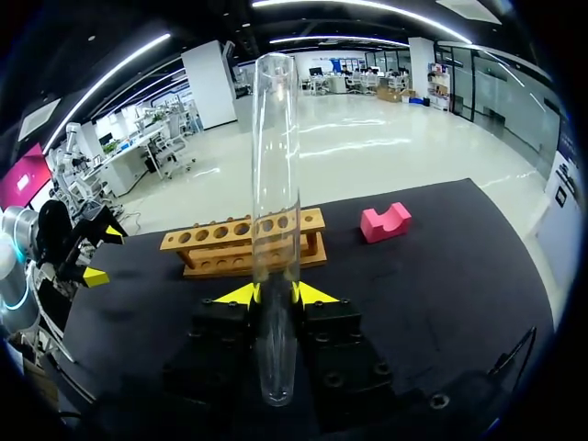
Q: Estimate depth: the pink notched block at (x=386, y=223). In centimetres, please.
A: 28.8 centimetres
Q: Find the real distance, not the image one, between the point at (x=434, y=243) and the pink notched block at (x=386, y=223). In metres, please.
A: 0.104 metres
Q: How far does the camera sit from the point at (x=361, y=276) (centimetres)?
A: 25.3 centimetres
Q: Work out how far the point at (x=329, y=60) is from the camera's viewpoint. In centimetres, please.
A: 497.1 centimetres
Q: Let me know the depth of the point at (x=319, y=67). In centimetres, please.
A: 507.4 centimetres
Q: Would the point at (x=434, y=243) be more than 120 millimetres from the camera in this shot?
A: yes
